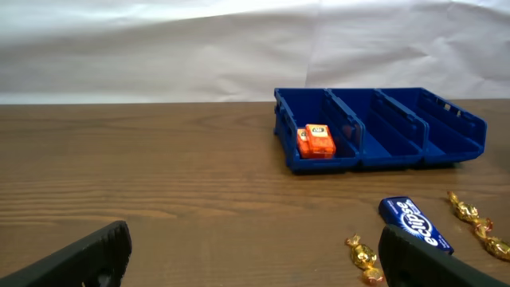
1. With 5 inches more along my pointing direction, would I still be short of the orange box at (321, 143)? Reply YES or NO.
YES
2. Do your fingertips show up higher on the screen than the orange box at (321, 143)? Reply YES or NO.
NO.
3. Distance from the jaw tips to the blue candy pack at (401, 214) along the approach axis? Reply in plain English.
Approx. 6.8 inches.
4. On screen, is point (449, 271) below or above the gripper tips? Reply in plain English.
Point (449, 271) appears below the gripper tips in the frame.
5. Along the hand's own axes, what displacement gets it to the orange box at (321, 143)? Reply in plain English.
Shift 3.5 inches right, 3.8 inches down and 11.0 inches forward.
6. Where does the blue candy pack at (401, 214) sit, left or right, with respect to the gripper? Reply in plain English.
Pretty sure it's right.
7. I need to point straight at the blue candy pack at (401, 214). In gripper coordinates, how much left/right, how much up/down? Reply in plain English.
You'd move 6.5 inches right and 5.2 inches down.
